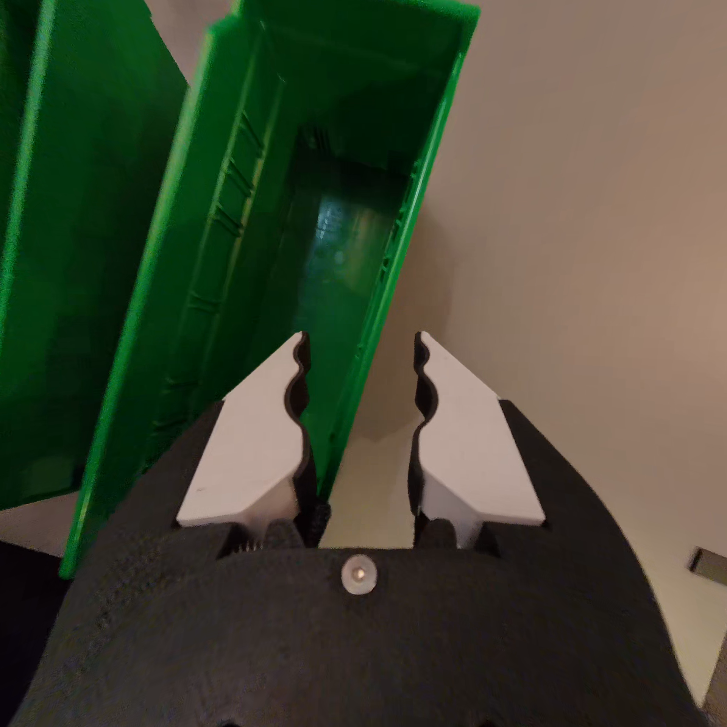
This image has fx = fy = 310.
(1) what is distance of the spot at pixel (207, 598) to the camera
A rough figure will do. Say it as you would aloud.
Solution: Five centimetres
(2) The spot at pixel (421, 146) is how far from the camera? A rough figure will do. Say it as you would aloud.
Solution: Eighteen centimetres
(3) distance camera the spot at pixel (231, 431)
A rough figure will do. Say it as you would aloud.
Solution: Eight centimetres
